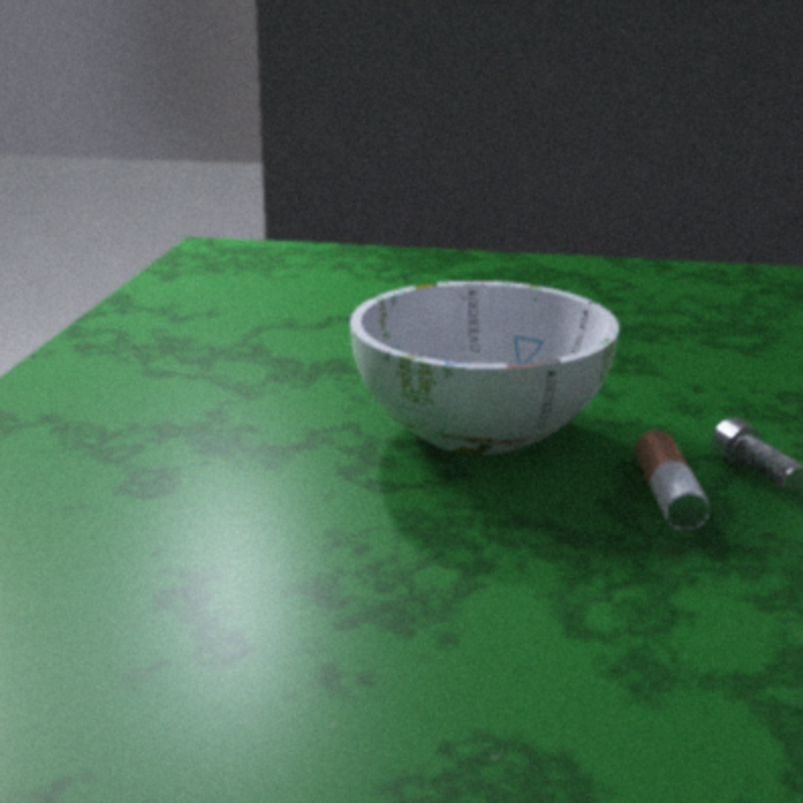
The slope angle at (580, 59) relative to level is 90°.
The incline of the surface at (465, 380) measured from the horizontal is 86°.
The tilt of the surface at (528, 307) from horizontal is 84°.
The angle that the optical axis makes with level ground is 23°.
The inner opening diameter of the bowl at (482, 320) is 3.6 inches.
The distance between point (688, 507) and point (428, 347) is 5.6 inches.
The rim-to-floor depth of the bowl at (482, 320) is 1.7 inches.
